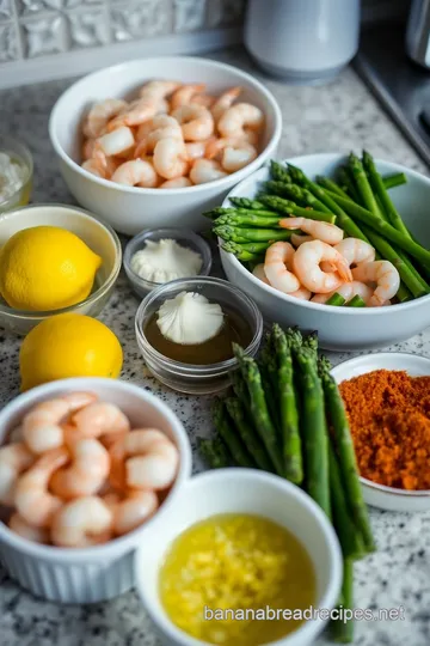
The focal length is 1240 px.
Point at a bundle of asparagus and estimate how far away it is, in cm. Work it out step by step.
Pixel: (295, 437)
Opposite edges: (238, 346), (350, 640)
Span in the image = √((350 - 238)² + (640 - 346)²) = 315 px
Real span ≈ 19.6 cm
Depth = focal length × real span / span in the image = 1240 × 19.6 / 315 = 77.2 cm
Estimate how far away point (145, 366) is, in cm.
86.3
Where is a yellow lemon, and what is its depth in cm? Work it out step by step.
Pixel: (68, 351)
Opposite edges: (19, 357), (120, 345)
Span in the image = √((120 - 19)² + (357 - 345)²) = 102 px
Real span ≈ 6.5 cm
Depth = focal length × real span / span in the image = 1240 × 6.5 / 102 = 79.0 cm
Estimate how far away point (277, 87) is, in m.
1.089
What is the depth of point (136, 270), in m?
0.897
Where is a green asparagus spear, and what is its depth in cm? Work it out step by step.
Pixel: (344, 453)
Opposite edges: (323, 358), (368, 549)
Span in the image = √((368 - 323)² + (549 - 358)²) = 196 px
Real span ≈ 12.0 cm
Depth = focal length × real span / span in the image = 1240 × 12.0 / 196 = 75.9 cm
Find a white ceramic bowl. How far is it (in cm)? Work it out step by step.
Pixel: (152, 200)
Opposite edges: (61, 171), (276, 104)
Span in the image = √((276 - 61)² + (171 - 104)²) = 225 px
Real span ≈ 16.8 cm
Depth = focal length × real span / span in the image = 1240 × 16.8 / 225 = 92.6 cm
